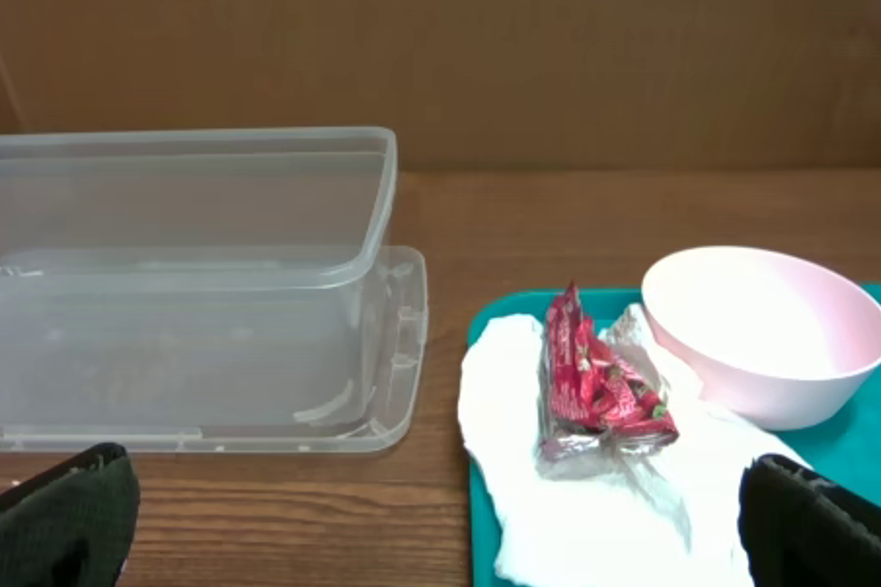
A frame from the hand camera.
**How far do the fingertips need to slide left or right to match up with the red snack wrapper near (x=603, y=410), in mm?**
right by 76 millimeters

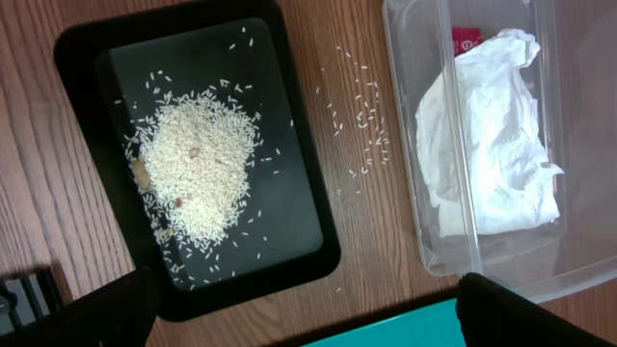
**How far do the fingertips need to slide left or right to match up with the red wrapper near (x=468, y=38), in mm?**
right by 149 millimeters

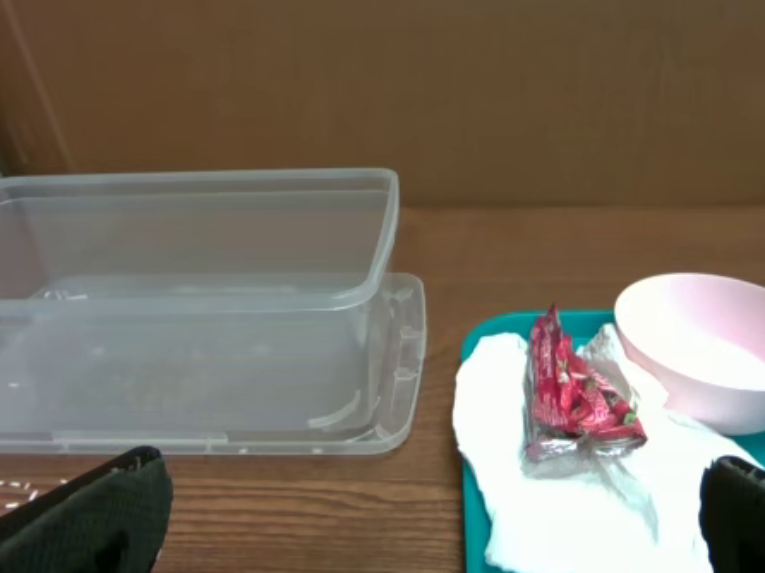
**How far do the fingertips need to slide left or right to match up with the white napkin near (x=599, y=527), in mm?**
right by 74 millimeters

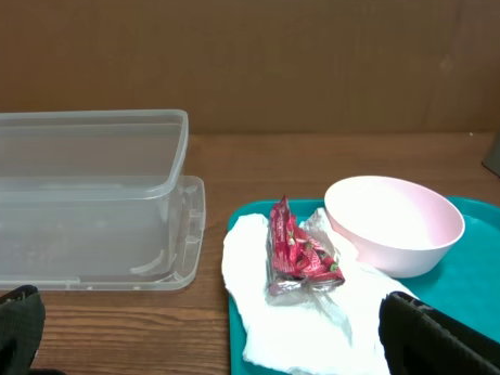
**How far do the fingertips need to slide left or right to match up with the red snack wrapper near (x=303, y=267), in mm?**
right by 76 millimeters

